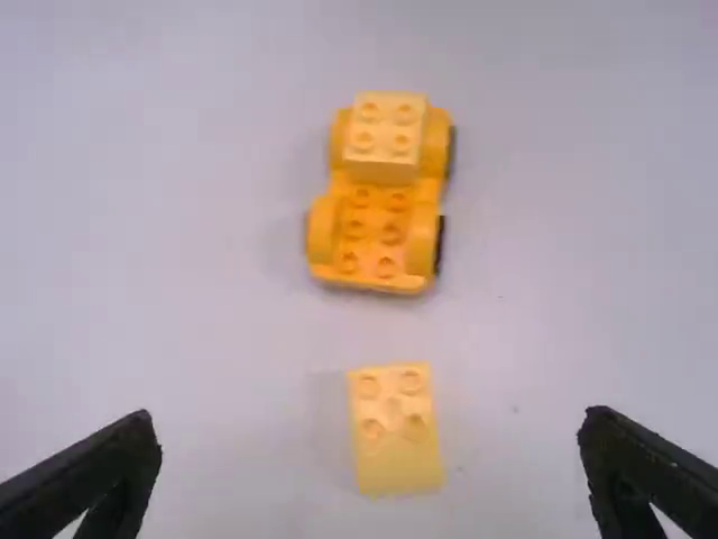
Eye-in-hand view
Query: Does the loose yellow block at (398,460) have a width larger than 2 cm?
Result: yep
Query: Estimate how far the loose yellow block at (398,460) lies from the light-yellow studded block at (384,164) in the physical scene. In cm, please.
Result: 12
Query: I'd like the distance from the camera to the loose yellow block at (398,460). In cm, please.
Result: 16
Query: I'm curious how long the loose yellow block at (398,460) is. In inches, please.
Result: 2
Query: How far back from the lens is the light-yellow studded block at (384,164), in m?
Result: 0.18
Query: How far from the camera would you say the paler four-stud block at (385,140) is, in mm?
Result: 186
